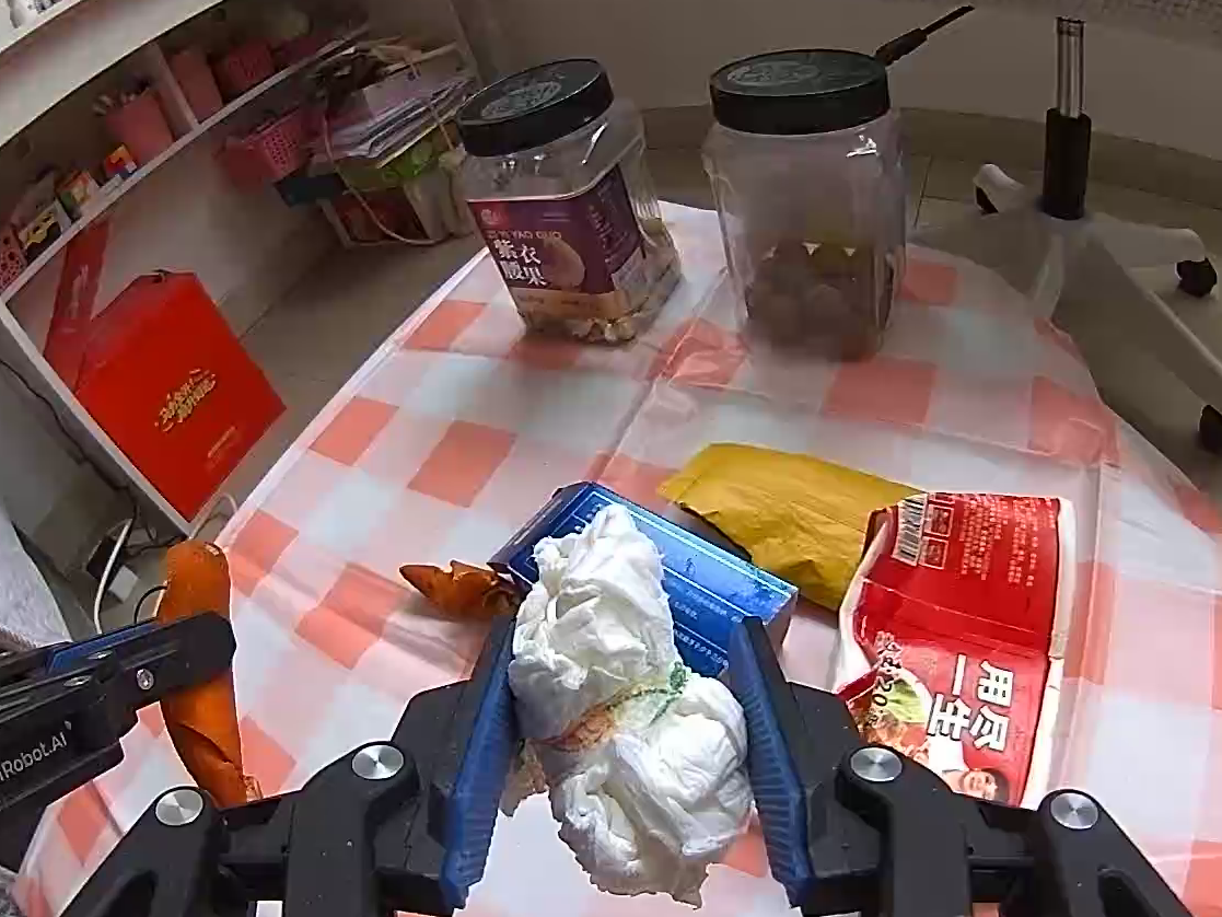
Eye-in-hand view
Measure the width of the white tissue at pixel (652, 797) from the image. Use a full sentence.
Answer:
The physical width of the white tissue at pixel (652, 797) comes out to 3.1 cm.
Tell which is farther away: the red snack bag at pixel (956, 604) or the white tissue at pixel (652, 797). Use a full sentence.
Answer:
From the camera's viewpoint, the farther of the red snack bag at pixel (956, 604) and the white tissue at pixel (652, 797) is the red snack bag.
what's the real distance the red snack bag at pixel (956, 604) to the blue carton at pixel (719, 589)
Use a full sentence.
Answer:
The distance separating the red snack bag at pixel (956, 604) and the blue carton at pixel (719, 589) is roughly 9.0 cm.
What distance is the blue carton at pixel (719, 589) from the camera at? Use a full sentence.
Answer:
In camera coordinates, the blue carton at pixel (719, 589) has a depth of 25.5 cm.
